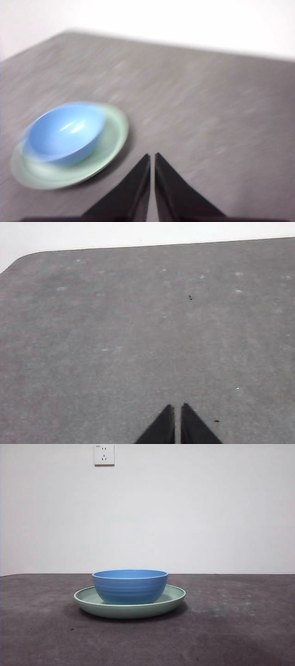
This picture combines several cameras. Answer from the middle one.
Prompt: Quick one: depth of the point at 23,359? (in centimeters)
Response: 36.9 cm

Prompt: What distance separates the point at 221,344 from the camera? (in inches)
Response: 14.2 in

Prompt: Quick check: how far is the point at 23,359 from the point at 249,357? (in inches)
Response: 9.9 in

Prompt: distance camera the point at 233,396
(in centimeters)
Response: 28.7 cm

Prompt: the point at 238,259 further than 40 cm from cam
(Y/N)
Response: Y

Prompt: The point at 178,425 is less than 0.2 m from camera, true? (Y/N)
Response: N

